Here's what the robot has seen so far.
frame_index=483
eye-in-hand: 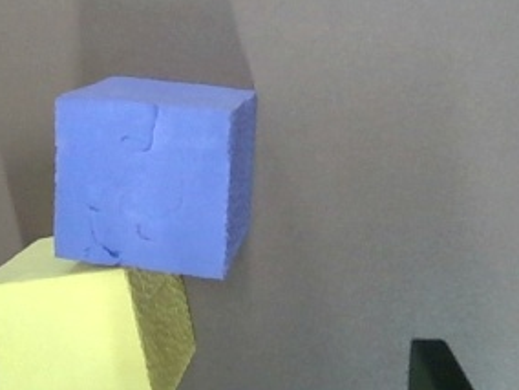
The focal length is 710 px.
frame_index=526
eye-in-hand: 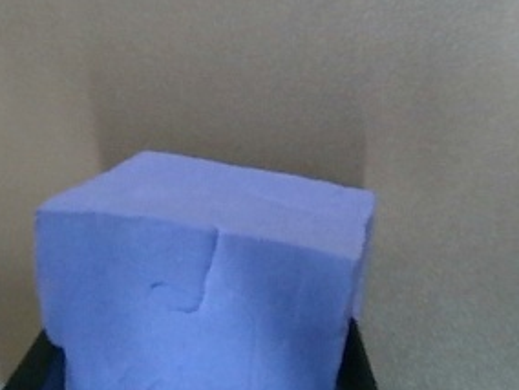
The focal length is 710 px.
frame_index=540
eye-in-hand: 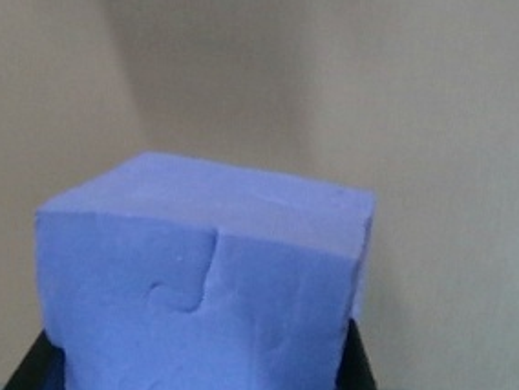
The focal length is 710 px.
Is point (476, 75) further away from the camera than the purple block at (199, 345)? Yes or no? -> Yes.
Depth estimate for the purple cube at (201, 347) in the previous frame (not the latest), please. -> About 0.137 m.
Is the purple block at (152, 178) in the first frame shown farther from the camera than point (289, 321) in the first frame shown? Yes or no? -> No.
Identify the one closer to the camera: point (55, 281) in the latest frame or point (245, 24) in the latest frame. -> Point (55, 281) in the latest frame.
